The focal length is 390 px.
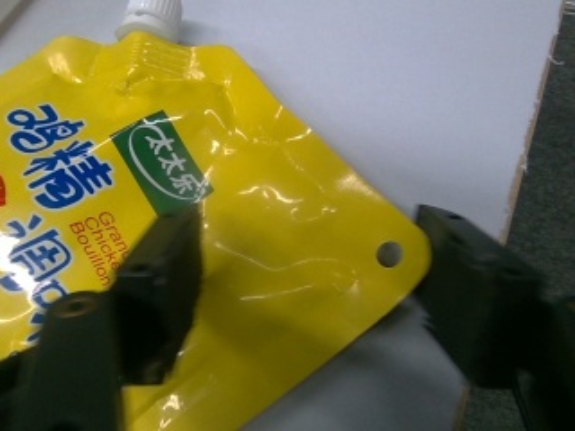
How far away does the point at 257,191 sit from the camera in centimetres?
9.3

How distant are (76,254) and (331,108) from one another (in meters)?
0.10

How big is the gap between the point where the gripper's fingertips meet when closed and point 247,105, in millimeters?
47

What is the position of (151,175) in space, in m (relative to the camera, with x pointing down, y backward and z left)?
(-0.012, -0.116, 0.041)

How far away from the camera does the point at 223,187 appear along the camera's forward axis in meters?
0.11

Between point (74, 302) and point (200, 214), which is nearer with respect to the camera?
point (74, 302)

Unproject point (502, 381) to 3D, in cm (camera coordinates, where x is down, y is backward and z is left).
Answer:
(3.0, -7.1, -3.8)

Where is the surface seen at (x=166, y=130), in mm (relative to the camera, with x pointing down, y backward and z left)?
(-27, -121, 38)

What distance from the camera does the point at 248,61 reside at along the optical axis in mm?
153

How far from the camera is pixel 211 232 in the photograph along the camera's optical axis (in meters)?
0.09

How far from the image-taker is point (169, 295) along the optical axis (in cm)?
6.7

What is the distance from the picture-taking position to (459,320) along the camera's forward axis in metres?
0.07

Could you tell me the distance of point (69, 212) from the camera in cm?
10.9

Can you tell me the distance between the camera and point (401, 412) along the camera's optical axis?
9.9 cm

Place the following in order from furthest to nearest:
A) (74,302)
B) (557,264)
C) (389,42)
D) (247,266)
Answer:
(557,264)
(389,42)
(247,266)
(74,302)

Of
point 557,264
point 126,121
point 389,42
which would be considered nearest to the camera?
point 126,121

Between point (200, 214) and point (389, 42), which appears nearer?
point (200, 214)

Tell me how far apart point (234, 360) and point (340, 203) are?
40mm

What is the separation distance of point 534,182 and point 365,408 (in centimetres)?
86.7

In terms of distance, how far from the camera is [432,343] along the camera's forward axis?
4.11 inches

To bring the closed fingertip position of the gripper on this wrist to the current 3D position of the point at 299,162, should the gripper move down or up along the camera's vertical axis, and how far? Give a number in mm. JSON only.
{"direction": "up", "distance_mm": 19}

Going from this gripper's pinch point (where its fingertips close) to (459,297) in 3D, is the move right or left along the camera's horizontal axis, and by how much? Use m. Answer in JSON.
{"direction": "right", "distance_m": 0.029}

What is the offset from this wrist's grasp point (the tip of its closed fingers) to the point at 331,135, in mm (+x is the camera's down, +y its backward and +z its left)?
(-34, -22, -12)

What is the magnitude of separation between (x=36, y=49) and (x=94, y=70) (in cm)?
6.6

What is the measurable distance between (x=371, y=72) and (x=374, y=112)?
0.059 ft

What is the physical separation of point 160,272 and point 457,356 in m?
0.06

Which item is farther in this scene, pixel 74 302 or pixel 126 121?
pixel 126 121
